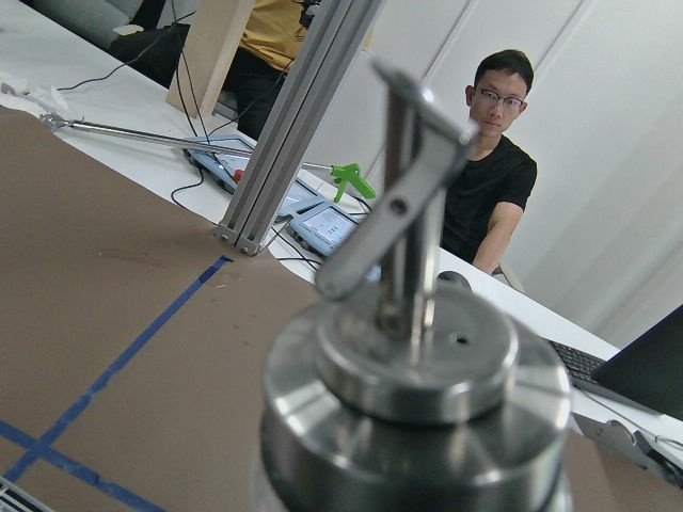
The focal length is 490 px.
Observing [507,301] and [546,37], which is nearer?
[507,301]

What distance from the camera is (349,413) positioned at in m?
0.143

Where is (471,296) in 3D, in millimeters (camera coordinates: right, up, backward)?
(45, -14, -171)

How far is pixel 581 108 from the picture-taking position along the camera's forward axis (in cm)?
231.8

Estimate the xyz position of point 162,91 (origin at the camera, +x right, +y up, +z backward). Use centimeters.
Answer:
(-49.3, 44.8, -135.1)

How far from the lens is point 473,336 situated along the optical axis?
151 millimetres

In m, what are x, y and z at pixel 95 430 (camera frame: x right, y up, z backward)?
(-0.199, -0.142, -0.396)

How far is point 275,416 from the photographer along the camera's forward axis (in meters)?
0.148

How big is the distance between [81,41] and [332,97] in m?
1.124

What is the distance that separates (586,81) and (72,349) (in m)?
2.446

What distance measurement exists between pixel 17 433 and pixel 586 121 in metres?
2.534

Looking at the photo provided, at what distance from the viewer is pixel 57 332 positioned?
453 mm

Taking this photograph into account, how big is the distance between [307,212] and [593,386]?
2.437 ft

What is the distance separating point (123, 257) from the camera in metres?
0.577

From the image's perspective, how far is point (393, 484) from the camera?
0.426ft

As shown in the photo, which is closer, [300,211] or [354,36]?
[354,36]

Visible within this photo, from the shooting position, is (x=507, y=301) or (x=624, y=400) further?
(x=507, y=301)

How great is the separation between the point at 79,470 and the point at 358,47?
1.604 ft

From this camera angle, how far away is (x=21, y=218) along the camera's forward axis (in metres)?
0.550

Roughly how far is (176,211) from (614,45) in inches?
88.76

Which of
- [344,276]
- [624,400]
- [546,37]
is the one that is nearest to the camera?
[344,276]

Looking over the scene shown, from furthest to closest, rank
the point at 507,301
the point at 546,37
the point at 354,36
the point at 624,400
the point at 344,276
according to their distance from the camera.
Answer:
the point at 546,37
the point at 507,301
the point at 624,400
the point at 354,36
the point at 344,276

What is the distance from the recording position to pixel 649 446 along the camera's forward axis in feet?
3.048
